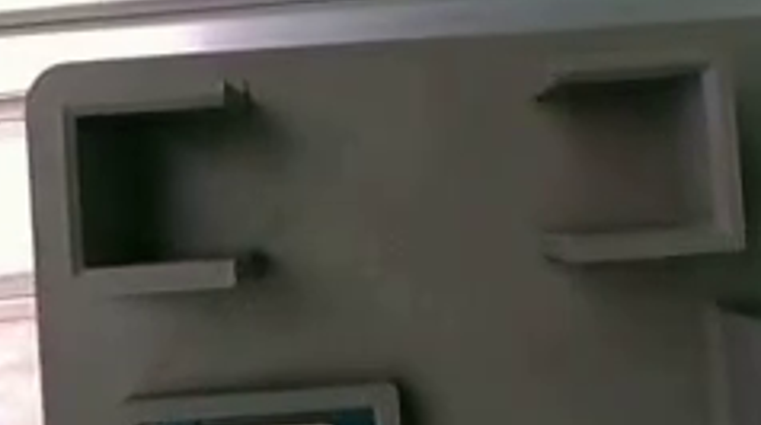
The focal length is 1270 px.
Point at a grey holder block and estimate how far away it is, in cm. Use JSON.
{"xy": [647, 145], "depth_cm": 27.1}
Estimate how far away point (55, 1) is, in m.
0.277
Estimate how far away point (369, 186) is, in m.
0.270
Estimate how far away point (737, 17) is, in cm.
28.0
